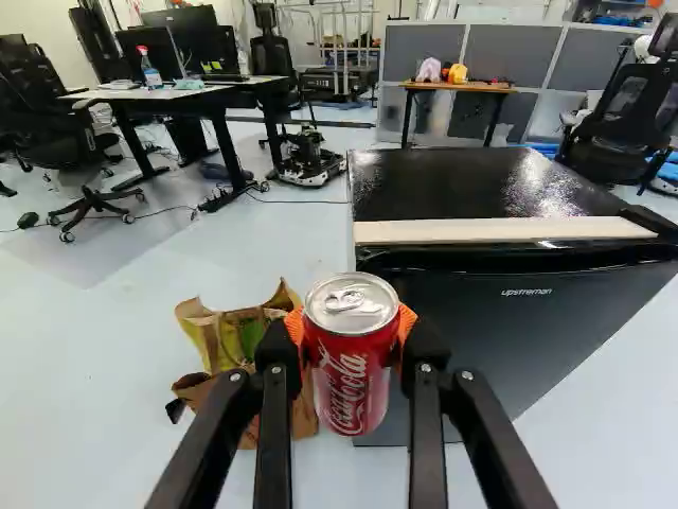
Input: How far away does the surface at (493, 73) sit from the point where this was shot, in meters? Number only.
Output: 2.516
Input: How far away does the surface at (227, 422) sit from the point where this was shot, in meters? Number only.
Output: 0.107
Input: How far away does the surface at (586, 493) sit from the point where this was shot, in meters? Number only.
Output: 0.722
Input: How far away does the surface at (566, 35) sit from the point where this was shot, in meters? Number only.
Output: 2.163
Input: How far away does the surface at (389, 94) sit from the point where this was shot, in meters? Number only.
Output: 3.037
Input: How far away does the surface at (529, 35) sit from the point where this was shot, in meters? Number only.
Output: 2.240
